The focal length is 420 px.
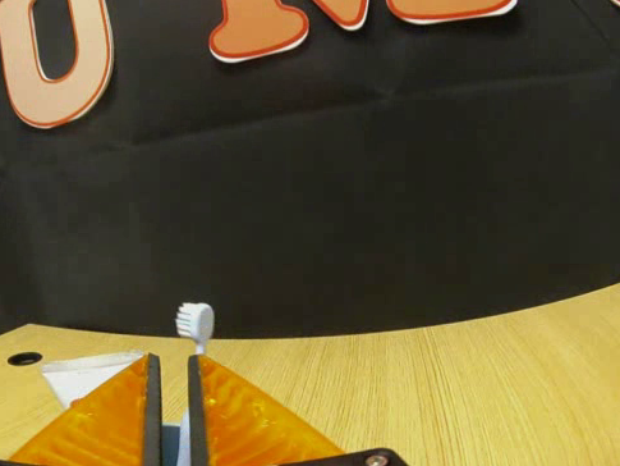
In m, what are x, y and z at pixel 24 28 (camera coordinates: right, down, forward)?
(-0.446, -0.384, 0.470)

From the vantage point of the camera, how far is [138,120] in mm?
478

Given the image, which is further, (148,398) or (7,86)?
(7,86)

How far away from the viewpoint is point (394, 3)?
1.230ft

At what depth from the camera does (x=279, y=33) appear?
409mm

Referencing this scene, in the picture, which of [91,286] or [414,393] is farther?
[91,286]

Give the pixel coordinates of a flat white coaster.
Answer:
[81, 375]

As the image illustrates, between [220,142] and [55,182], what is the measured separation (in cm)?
29.2

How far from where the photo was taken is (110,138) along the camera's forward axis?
0.493 metres

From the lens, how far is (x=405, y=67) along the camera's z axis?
404mm

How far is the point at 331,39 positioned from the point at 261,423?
0.423m

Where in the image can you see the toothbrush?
(196, 323)

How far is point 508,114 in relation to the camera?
40.2 cm

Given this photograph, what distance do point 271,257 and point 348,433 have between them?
264mm

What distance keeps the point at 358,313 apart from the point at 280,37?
38.2 cm

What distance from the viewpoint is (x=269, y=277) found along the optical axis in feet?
1.693

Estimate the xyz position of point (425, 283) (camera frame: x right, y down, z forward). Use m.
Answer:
(0.145, 0.071, 0.488)

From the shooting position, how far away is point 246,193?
1.589ft
